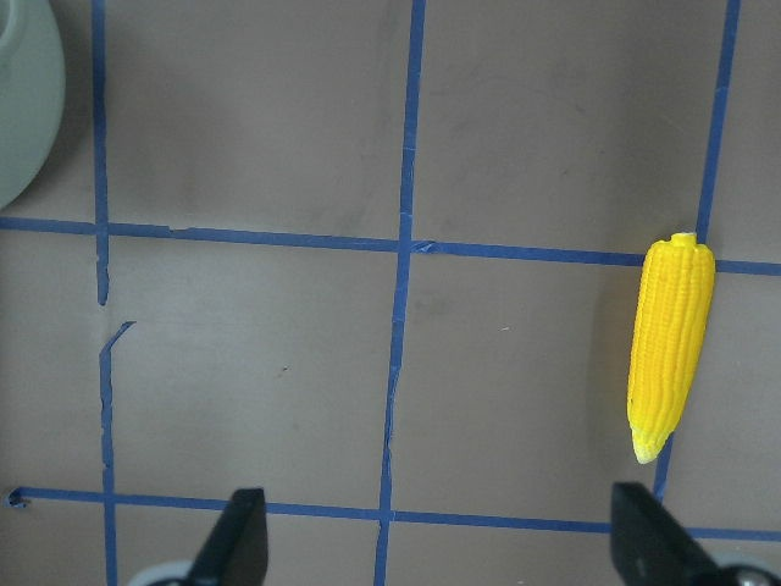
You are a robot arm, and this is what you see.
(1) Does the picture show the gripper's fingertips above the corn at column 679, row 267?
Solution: No.
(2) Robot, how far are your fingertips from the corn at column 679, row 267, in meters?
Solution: Roughly 0.331 m.
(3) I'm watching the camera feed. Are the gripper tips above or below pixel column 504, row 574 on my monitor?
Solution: Above.
